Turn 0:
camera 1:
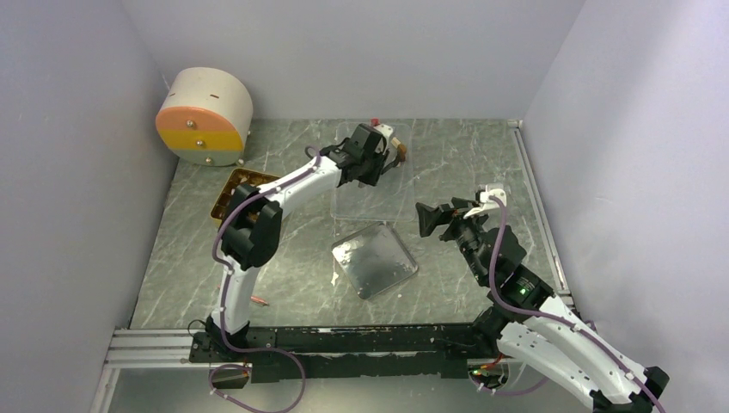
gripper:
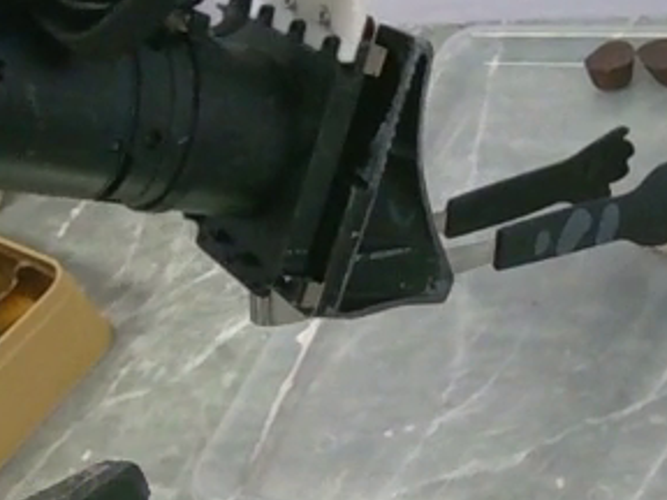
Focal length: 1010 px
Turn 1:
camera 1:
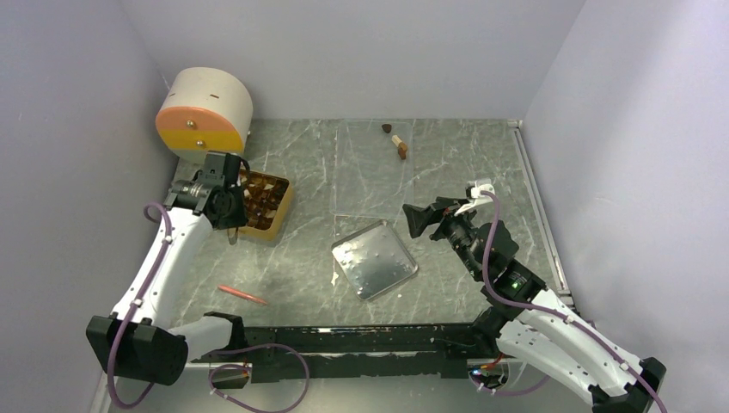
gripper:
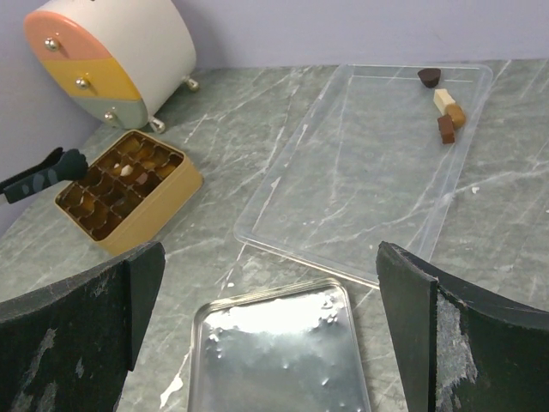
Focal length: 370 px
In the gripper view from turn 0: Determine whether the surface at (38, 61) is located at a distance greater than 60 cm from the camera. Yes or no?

No.

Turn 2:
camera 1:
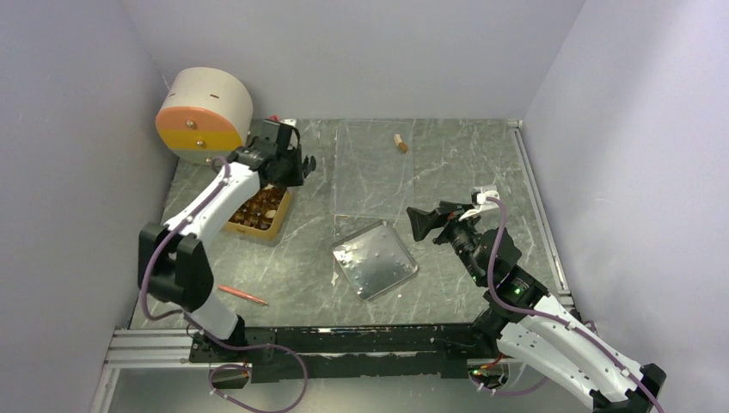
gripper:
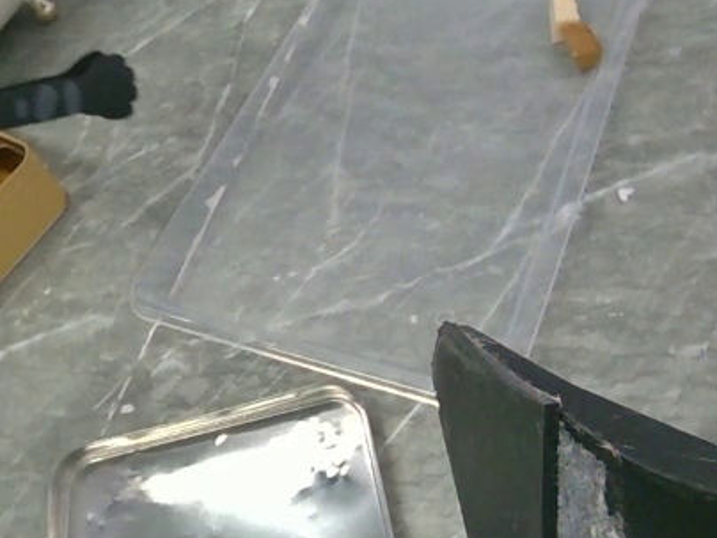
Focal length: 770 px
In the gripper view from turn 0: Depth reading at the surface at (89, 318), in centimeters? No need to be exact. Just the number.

60

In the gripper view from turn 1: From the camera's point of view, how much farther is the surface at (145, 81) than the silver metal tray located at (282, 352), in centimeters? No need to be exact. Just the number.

24

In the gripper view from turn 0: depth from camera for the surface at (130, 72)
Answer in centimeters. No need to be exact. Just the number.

30

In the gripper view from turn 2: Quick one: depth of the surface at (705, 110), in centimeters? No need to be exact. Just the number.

49

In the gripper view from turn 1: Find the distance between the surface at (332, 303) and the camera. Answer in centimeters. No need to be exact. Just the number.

41

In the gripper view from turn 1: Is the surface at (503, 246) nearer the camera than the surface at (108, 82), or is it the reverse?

surface at (503, 246)

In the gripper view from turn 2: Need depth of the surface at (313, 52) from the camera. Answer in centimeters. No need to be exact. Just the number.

61

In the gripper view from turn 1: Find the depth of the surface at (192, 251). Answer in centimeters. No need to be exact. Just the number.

52

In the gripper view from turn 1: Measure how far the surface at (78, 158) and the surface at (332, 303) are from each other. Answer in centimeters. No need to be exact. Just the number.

40

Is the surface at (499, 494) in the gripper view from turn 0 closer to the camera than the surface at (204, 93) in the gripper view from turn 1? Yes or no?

Yes.

